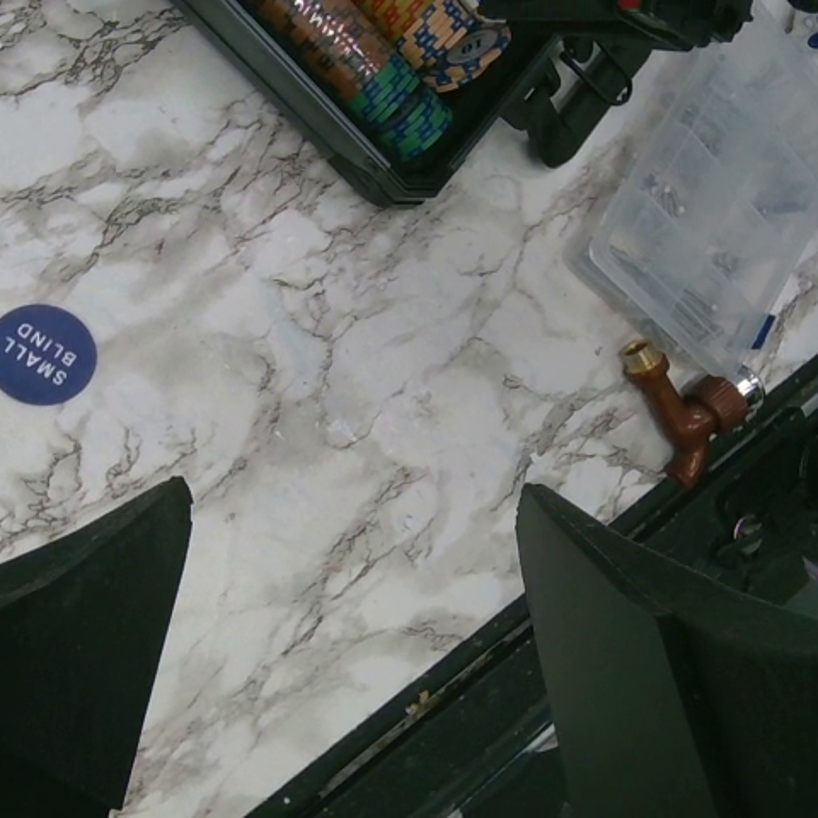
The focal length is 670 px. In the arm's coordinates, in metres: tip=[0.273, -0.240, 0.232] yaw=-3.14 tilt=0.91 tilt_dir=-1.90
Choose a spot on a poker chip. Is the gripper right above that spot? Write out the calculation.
Poker chip: at (472, 55)
Where the gripper would land: (211, 441)
Gap right in the image: about 0.125 m
Gap up in the image: about 0.198 m
Image right, in the arm's axes = (cos(yaw), sin(yaw)) = (cos(-3.14), sin(-3.14)) = (-1.000, -0.002)
Image up, in the arm's axes = (-sin(yaw), cos(yaw)) = (0.002, -1.000)
Move = gap right * image right + gap up * image up = 0.125 * (-1.000, -0.002) + 0.198 * (0.002, -1.000) = (-0.125, -0.198) m
New position = tip + move = (0.273, -0.240) + (-0.125, -0.198) = (0.148, -0.438) m
Length of the move = sqrt((-0.125)^2 + (-0.198)^2) = 0.234 m
Lined up (within 0.02 m)? 0.234 >= 0.02, so no
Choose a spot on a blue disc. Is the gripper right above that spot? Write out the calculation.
Blue disc: at (41, 350)
Where the gripper would land: (211, 441)
Gap right in the image: about -0.079 m
Gap up in the image: about 0.045 m
Image right, in the arm's axes = (cos(yaw), sin(yaw)) = (cos(-3.14), sin(-3.14)) = (-1.000, -0.002)
Image up, in the arm's axes = (-sin(yaw), cos(yaw)) = (0.002, -1.000)
Move = gap right * image right + gap up * image up = -0.079 * (-1.000, -0.002) + 0.045 * (0.002, -1.000) = (0.079, -0.045) m
New position = tip + move = (0.273, -0.240) + (0.079, -0.045) = (0.352, -0.285) m
Length of the move = sqrt(0.079^2 + (-0.045)^2) = 0.091 m
Lined up (within 0.02 m)? 0.091 >= 0.02, so no
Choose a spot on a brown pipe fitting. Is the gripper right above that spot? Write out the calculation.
Brown pipe fitting: at (714, 408)
Where the gripper would land: (211, 441)
Gap right in the image: about 0.320 m
Gap up in the image: about 0.014 m
Image right, in the arm's axes = (cos(yaw), sin(yaw)) = (cos(-3.14), sin(-3.14)) = (-1.000, -0.002)
Image up, in the arm's axes = (-sin(yaw), cos(yaw)) = (0.002, -1.000)
Move = gap right * image right + gap up * image up = 0.320 * (-1.000, -0.002) + 0.014 * (0.002, -1.000) = (-0.320, -0.015) m
New position = tip + move = (0.273, -0.240) + (-0.320, -0.015) = (-0.047, -0.255) m
Length of the move = sqrt((-0.320)^2 + (-0.015)^2) = 0.320 m
Lined up (within 0.02 m)? 0.320 >= 0.02, so no
